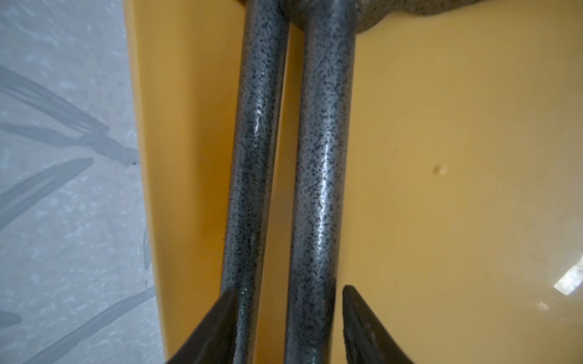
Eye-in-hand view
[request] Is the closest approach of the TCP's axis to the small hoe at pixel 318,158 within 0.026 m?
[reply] No
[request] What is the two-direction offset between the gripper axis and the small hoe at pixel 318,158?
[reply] 0.010 m to the right, then 0.060 m up
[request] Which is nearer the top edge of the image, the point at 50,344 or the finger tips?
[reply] The finger tips
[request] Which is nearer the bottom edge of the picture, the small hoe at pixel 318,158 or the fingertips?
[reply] The fingertips
